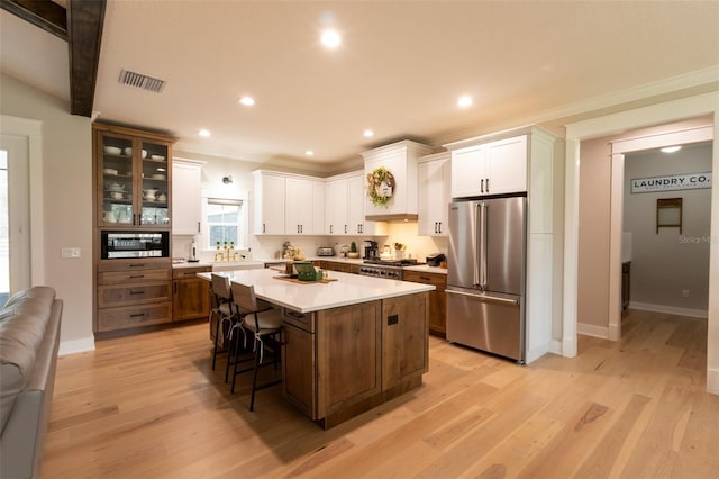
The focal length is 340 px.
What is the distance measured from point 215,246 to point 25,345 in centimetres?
439

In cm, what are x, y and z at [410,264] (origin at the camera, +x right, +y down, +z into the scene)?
(75, 37, 503)

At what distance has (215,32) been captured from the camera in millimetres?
2381

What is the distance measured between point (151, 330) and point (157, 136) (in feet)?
8.53

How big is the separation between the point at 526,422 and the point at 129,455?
2.61 metres

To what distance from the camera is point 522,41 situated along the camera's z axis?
8.02ft

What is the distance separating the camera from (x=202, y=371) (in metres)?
3.30

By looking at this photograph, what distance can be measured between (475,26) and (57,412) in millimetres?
4056

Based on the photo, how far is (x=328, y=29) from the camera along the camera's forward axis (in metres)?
2.35

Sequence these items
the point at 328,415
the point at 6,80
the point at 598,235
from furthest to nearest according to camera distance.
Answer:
the point at 598,235 → the point at 6,80 → the point at 328,415

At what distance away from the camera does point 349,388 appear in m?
2.43

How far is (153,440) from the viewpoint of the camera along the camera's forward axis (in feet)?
7.30

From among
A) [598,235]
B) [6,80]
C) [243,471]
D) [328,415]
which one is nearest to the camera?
[243,471]

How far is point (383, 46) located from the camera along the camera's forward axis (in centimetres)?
254

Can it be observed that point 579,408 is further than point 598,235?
No

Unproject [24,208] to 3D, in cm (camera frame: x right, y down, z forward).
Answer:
(-345, -32, 353)

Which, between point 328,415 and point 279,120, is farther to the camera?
point 279,120

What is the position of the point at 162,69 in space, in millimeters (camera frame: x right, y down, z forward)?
(-1682, -1452, 2928)

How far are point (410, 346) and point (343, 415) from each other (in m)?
0.76

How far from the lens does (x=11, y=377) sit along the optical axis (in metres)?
1.24

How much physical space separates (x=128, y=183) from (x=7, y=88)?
140 cm

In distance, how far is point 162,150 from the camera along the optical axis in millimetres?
4695

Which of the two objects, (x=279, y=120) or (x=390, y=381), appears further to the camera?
(x=279, y=120)
